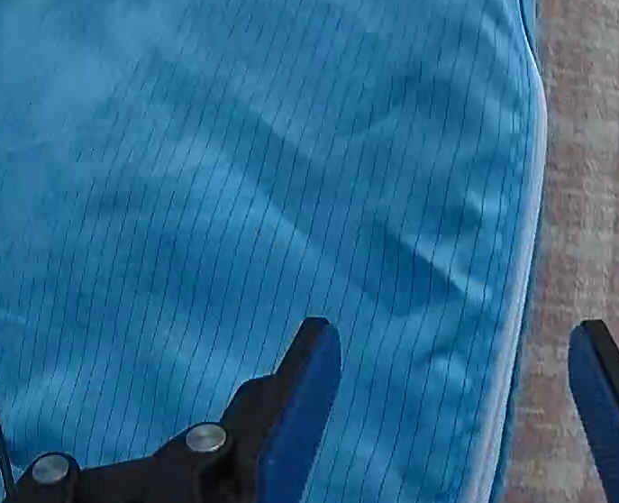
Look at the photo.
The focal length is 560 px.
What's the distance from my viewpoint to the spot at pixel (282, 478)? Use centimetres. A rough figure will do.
9 centimetres
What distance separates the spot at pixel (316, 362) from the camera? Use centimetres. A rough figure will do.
11 centimetres
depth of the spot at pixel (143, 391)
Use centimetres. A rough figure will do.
17 centimetres
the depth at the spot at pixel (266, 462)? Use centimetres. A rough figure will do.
8 centimetres
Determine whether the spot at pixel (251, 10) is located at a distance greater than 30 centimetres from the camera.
No
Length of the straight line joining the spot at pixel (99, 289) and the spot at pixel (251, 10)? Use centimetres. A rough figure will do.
11 centimetres
